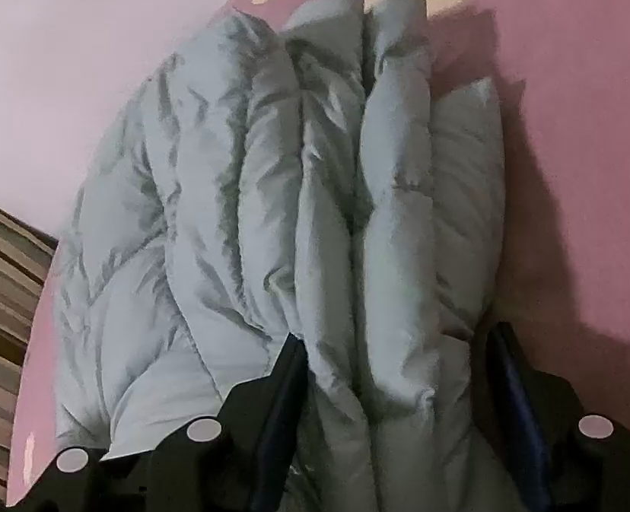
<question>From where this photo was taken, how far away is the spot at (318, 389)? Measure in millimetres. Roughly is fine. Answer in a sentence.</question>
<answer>From where the picture was taken, the spot at (318, 389) is about 101 mm away.</answer>
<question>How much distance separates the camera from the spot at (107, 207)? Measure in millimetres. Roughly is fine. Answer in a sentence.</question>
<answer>Seen from the camera, the spot at (107, 207) lies at a depth of 200 mm.</answer>
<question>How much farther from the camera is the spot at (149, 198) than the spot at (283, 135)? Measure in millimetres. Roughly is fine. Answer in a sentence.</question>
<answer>The spot at (149, 198) is more remote from the camera than the spot at (283, 135) by 57 mm.</answer>
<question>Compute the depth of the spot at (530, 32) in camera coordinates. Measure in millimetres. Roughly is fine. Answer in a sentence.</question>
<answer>Measured from the camera, the spot at (530, 32) is 153 mm away.</answer>
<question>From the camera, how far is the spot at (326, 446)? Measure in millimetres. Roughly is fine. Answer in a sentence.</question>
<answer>Along the camera's viewing axis, the spot at (326, 446) is 96 mm out.</answer>
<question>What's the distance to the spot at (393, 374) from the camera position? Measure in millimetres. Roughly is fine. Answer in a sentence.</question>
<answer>The range from the camera to the spot at (393, 374) is 94 mm.</answer>
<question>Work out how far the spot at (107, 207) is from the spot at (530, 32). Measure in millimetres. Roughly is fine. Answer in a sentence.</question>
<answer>The spot at (107, 207) and the spot at (530, 32) are 197 mm apart.</answer>
